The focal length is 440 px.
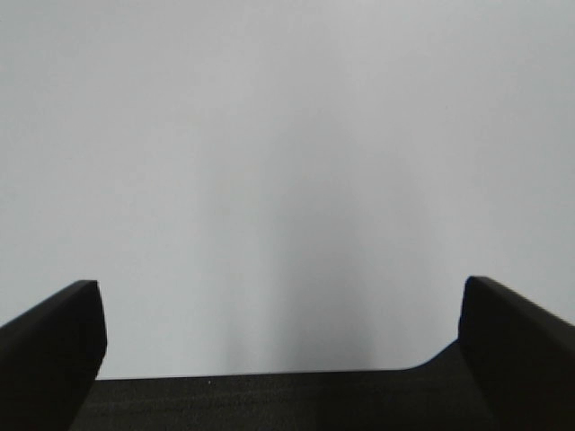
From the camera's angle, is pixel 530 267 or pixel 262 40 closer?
pixel 530 267

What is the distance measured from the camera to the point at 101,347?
0.12m

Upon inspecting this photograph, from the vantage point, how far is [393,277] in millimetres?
312

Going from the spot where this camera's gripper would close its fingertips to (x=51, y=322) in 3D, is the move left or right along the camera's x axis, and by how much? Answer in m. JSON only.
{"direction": "left", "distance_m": 0.049}

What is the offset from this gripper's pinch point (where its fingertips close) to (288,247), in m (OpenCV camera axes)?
(0.002, 0.005, 0.199)

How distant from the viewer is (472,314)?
115 mm

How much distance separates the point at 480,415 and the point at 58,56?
16.29 inches

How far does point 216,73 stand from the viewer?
36.7cm

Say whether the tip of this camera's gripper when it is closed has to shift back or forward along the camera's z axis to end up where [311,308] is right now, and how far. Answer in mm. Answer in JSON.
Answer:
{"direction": "forward", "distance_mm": 184}

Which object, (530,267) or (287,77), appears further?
(287,77)

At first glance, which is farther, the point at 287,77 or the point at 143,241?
the point at 287,77

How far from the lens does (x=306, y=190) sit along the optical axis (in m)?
0.33

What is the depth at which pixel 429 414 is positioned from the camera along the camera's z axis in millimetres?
288

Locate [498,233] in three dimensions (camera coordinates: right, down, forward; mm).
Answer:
(153, 27, 322)

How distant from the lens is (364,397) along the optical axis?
0.29 meters

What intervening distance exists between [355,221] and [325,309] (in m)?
0.07

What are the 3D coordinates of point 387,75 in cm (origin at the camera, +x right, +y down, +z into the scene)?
(8.3, -9.8, 36.4)

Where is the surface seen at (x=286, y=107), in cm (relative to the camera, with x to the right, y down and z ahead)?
(0.0, -7.1, 35.7)

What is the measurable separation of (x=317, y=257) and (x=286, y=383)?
8.6 cm

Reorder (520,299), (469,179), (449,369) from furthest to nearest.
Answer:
(469,179)
(449,369)
(520,299)

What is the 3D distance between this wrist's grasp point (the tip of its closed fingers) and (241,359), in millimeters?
193

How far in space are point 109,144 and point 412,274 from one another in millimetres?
248

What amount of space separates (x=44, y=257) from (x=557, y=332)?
12.70 inches

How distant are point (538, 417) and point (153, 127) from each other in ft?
1.05

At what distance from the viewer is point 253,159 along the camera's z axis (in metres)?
0.34

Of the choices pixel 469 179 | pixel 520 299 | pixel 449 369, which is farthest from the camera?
pixel 469 179

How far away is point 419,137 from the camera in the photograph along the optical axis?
34.7 cm
